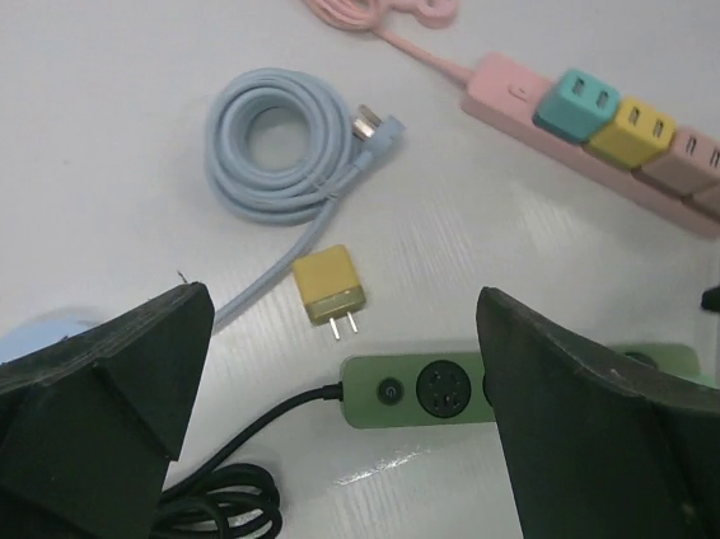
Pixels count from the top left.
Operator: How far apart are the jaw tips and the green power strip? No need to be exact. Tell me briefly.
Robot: I estimate 19 cm.
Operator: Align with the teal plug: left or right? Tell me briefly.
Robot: Right for the teal plug.
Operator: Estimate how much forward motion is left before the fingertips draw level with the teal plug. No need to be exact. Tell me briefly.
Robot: Roughly 20 cm.
